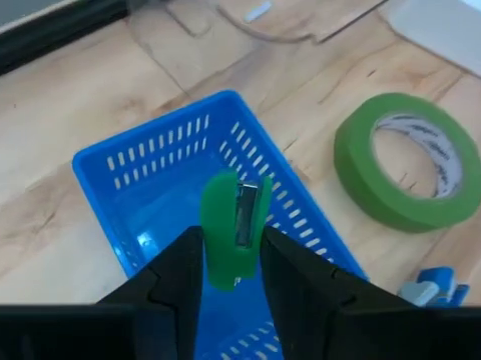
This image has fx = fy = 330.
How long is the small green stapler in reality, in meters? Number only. 0.03
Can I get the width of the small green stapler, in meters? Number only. 0.02
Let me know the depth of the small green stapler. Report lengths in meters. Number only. 0.10
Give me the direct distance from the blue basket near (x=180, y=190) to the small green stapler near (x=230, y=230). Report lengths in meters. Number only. 0.14
